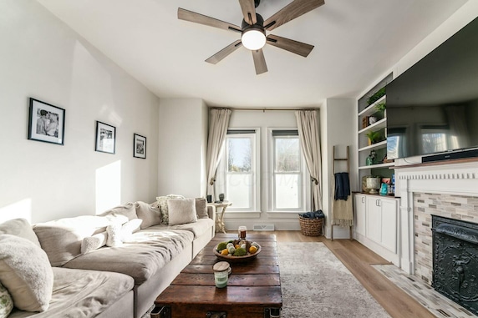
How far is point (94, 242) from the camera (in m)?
1.94
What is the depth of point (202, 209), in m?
3.67
